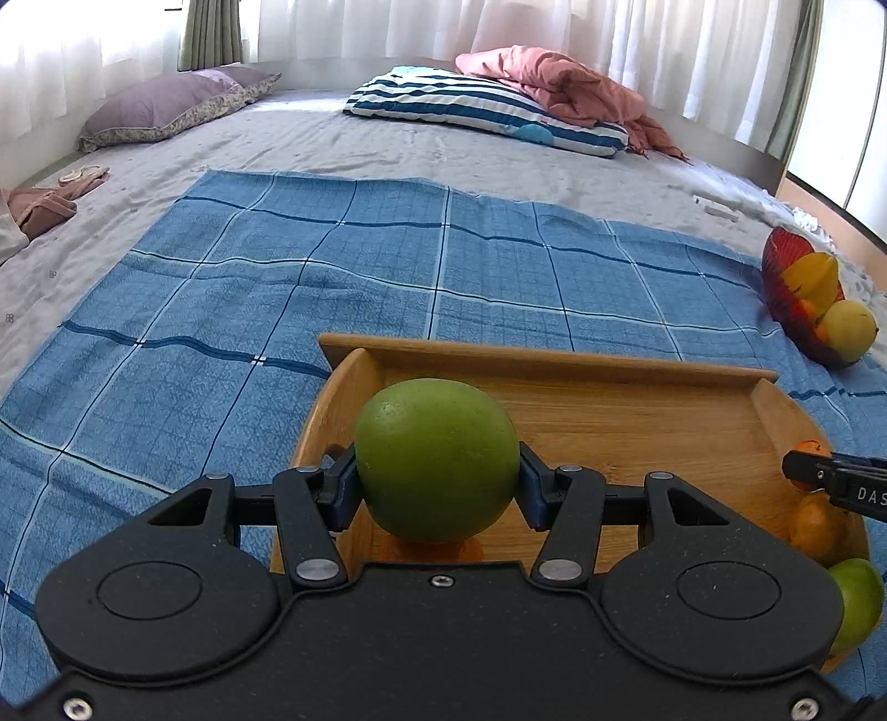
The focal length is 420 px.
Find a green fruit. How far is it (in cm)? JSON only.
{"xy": [436, 446], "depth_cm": 11.4}
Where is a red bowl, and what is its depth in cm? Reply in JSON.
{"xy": [783, 249], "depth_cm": 41.2}
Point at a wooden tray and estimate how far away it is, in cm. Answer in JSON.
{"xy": [719, 426], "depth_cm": 25.4}
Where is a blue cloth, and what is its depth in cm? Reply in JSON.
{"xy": [189, 364], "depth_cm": 24.2}
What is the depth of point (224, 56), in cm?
103.8
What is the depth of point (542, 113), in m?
0.864
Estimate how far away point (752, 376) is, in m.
0.282
